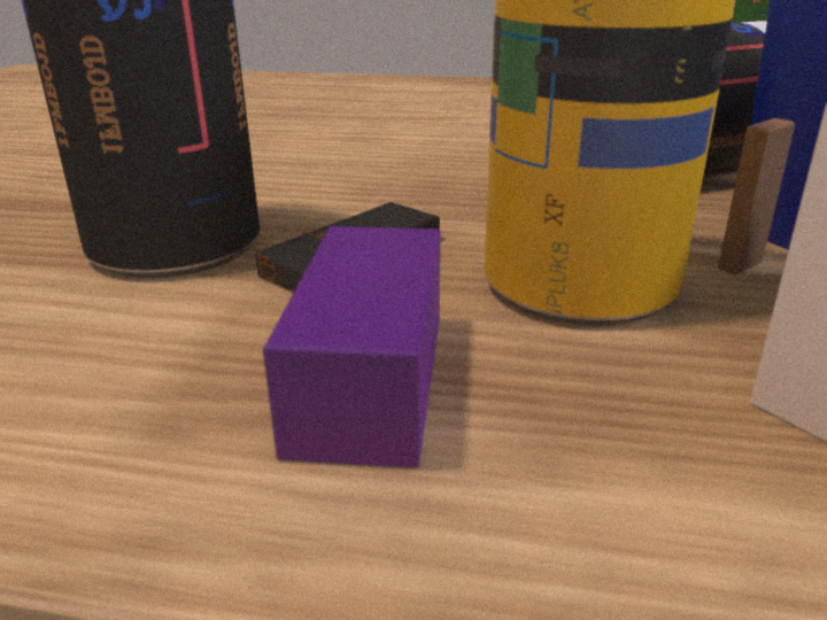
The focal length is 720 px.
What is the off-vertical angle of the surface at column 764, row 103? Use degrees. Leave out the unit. 3
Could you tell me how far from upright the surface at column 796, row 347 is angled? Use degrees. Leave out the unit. 0
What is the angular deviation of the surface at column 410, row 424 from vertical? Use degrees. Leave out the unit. 0
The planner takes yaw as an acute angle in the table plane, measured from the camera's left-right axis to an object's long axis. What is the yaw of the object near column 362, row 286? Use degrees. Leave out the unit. 84
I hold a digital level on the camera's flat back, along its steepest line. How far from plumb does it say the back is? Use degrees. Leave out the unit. 28
